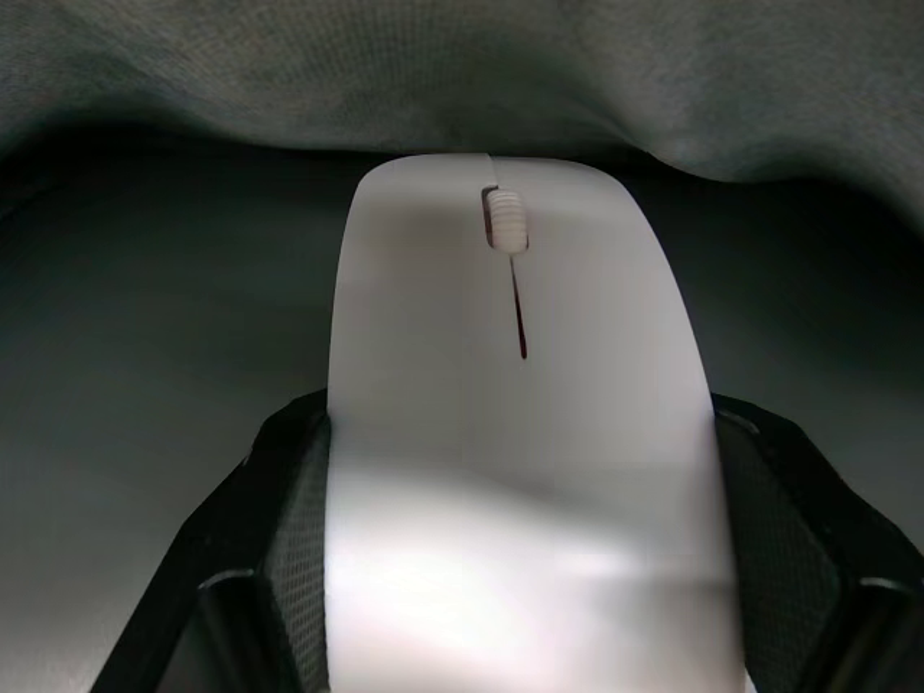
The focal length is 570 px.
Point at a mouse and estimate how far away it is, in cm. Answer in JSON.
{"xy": [527, 540], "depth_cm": 7.3}
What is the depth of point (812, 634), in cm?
6.2
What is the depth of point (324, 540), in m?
0.07
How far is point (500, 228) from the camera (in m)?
0.10
